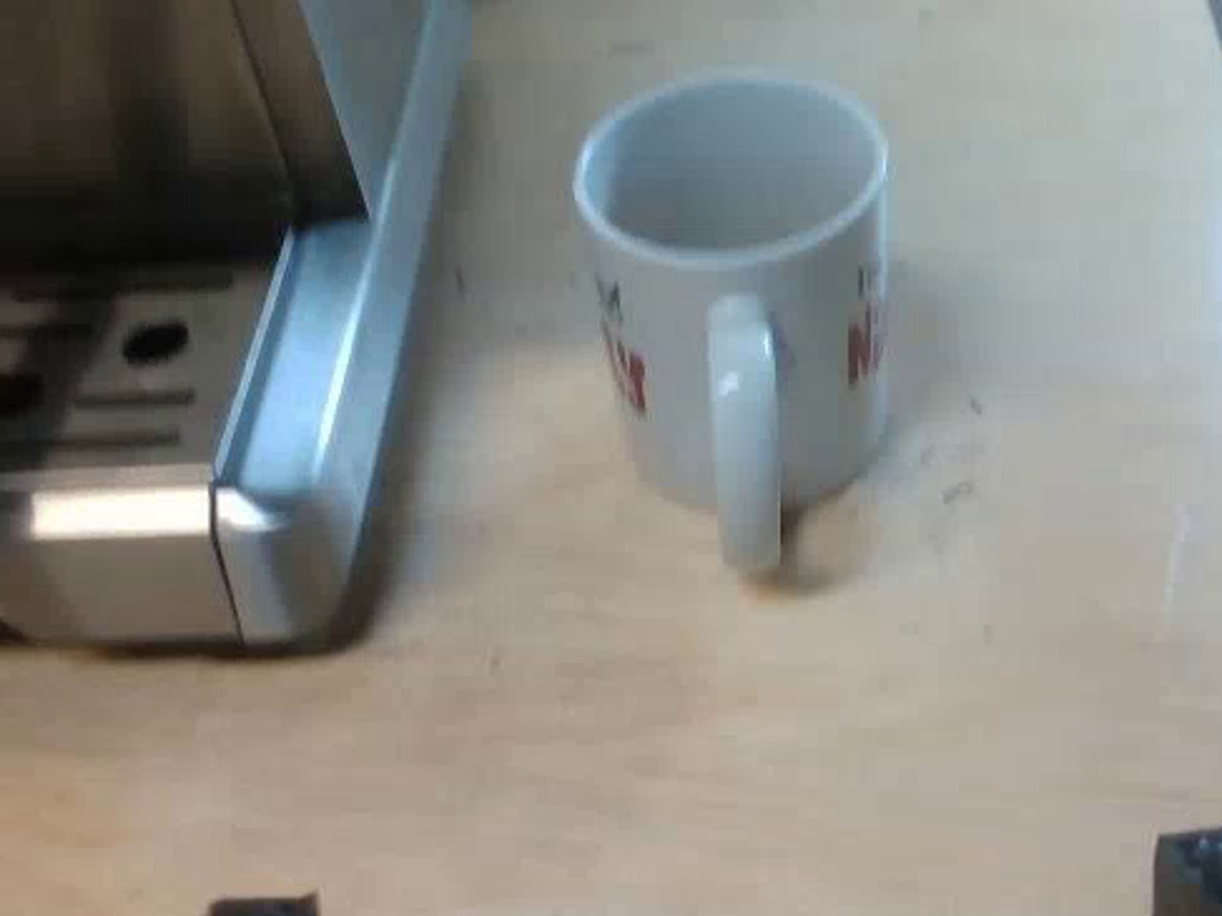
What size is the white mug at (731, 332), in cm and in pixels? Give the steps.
True size ~ 13.7 cm
Opposite edges: (731, 76), (731, 563)
Apparent size = 563 - 76 = 487 px
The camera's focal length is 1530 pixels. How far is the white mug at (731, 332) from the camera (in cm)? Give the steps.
Depth = focal length * true size / apparent size = 1530 * 13.7 / 487 = 43.0 cm
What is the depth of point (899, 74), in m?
0.584
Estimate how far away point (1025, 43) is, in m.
0.589
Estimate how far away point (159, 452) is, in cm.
40.3
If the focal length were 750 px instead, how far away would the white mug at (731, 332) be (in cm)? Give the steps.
Depth = focal length * true size / apparent size = 750 * 13.7 / 487 = 21.1 cm
